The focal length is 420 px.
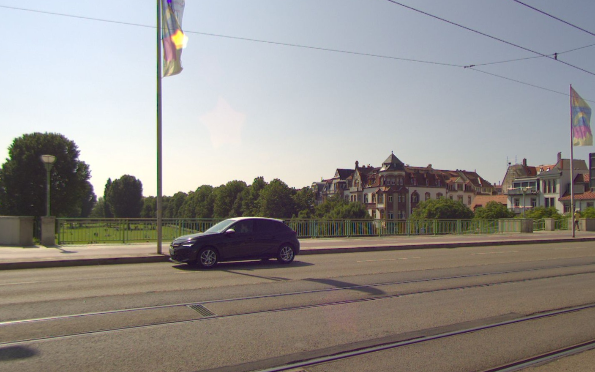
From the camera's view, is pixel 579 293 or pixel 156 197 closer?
pixel 579 293

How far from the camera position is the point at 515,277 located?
8845 mm

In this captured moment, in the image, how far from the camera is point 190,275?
9315 millimetres

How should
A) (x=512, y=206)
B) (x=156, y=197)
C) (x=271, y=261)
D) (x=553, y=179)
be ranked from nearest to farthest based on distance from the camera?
(x=271, y=261) → (x=156, y=197) → (x=553, y=179) → (x=512, y=206)

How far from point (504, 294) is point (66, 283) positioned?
8.24 metres

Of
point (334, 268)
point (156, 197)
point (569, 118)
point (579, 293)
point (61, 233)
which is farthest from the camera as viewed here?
point (569, 118)

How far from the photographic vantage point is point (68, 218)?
17006 mm

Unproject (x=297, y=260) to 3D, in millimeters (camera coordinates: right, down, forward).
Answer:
(-19, 2194, 12717)

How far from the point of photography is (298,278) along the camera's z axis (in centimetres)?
823

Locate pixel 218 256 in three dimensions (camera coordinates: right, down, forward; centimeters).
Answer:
(-229, 195, 1189)

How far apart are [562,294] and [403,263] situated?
4.91 metres

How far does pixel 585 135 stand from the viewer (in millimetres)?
27702

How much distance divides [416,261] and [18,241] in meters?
14.7

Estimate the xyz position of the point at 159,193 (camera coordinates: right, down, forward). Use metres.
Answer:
(-4.81, 0.25, 14.43)

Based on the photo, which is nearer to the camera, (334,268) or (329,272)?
(329,272)

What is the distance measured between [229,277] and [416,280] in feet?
12.9

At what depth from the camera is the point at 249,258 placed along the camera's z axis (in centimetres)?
1319

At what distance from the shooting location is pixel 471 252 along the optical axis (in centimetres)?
1542

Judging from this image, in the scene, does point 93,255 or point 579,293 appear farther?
point 93,255

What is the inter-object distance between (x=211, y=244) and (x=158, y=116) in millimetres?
5237

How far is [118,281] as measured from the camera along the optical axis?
8.60 meters

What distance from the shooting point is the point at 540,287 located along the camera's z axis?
760 centimetres

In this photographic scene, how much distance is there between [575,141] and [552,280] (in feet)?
80.1
